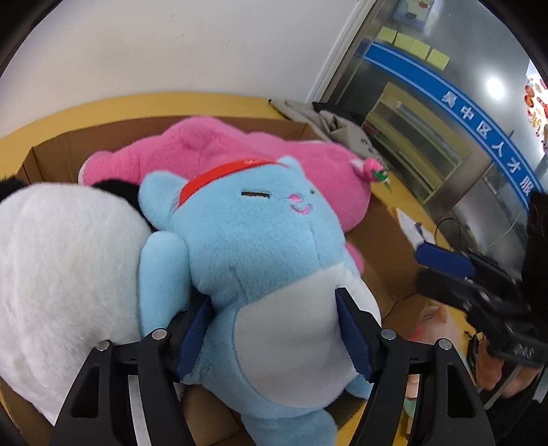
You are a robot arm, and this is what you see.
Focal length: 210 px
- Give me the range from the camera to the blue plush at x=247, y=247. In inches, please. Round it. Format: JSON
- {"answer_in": 4}
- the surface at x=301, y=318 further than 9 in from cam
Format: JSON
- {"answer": false}
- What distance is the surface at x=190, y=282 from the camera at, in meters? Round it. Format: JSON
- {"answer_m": 0.10}
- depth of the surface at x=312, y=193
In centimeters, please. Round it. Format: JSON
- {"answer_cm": 12}
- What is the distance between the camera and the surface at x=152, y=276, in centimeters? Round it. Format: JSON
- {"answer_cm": 9}
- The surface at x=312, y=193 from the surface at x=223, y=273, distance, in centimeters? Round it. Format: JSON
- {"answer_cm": 7}
